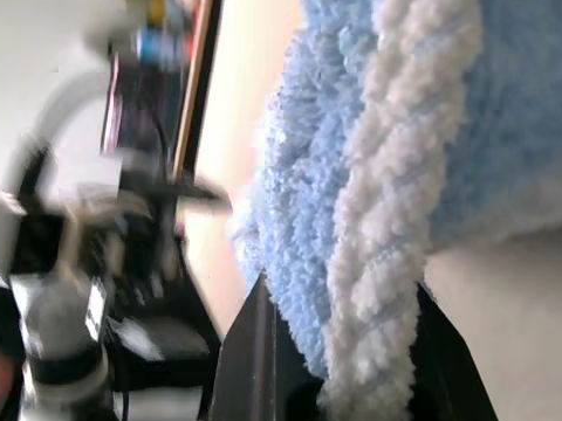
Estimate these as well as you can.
Range to the point at 434,359, in inches? Digits only.
2.4
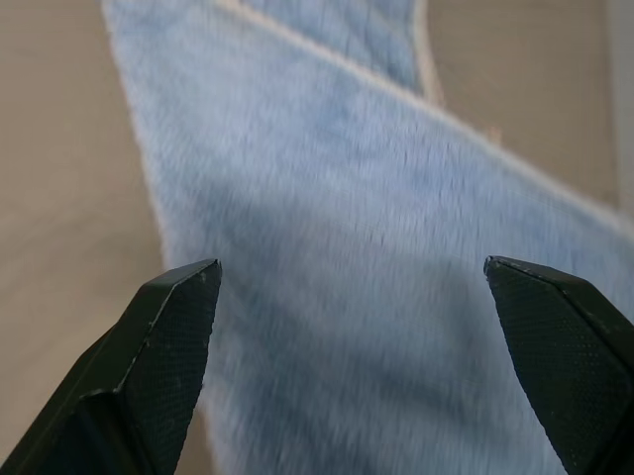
Range to the point at 373,50, in inches? Digits only.
8.1
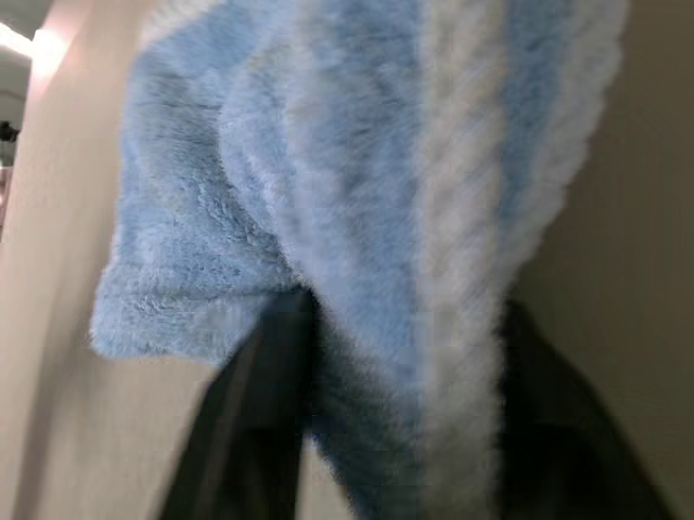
Range to the point at 60,307, in inches? Digits only.
11.9
